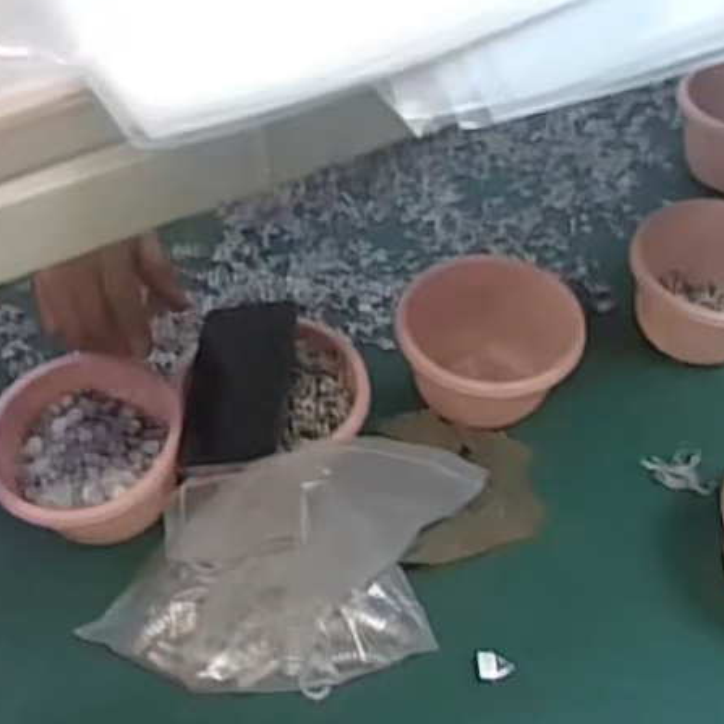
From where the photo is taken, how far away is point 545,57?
344mm

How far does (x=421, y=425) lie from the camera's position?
0.781m

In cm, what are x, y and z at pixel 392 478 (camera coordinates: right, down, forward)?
(2.2, 8.6, 70.6)

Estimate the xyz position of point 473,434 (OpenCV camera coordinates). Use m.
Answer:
(0.087, 0.059, 0.774)

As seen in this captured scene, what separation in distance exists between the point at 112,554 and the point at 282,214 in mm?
407

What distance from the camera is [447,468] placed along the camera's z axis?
709 mm

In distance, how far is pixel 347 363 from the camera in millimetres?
760

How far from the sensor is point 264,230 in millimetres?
980

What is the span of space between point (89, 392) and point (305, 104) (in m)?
0.498

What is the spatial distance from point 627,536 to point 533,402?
0.138 meters

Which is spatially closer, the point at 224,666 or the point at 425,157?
the point at 224,666

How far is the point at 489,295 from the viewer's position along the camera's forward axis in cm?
84.8

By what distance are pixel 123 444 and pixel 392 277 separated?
323mm

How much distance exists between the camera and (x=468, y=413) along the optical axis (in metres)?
0.833

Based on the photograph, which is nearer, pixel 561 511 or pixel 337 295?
pixel 561 511

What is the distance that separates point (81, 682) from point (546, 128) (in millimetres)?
756

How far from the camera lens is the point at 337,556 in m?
0.707

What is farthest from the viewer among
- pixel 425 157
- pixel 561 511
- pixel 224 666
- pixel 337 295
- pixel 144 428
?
pixel 425 157

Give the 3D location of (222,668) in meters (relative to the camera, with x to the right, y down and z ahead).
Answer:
(-0.096, 0.211, 0.651)

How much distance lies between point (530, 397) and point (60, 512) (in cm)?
38.7

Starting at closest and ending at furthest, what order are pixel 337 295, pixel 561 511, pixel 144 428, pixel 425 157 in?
pixel 144 428 < pixel 561 511 < pixel 337 295 < pixel 425 157

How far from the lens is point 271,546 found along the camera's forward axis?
66.2 cm
